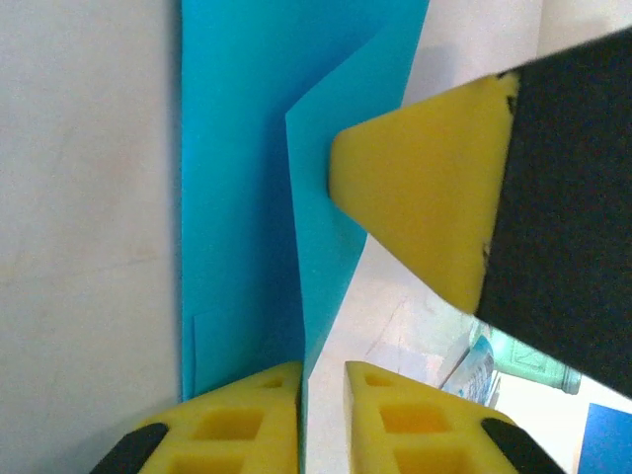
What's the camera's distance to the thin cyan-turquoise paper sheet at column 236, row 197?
79mm

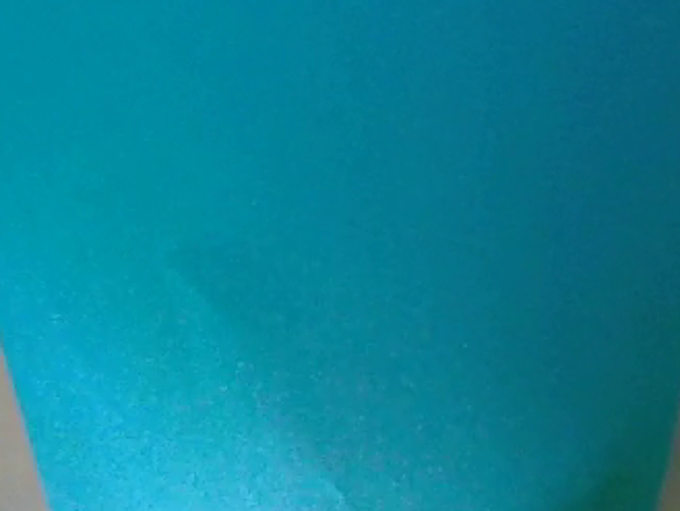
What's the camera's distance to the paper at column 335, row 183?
90mm

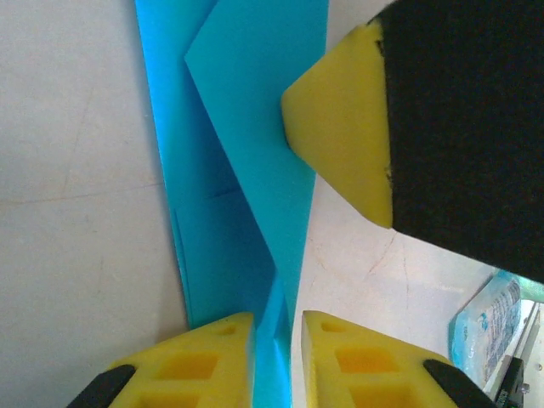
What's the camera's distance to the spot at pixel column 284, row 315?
106mm

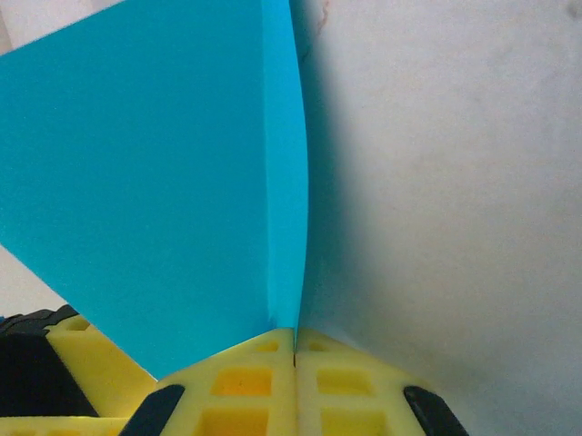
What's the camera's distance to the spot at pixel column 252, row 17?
80mm

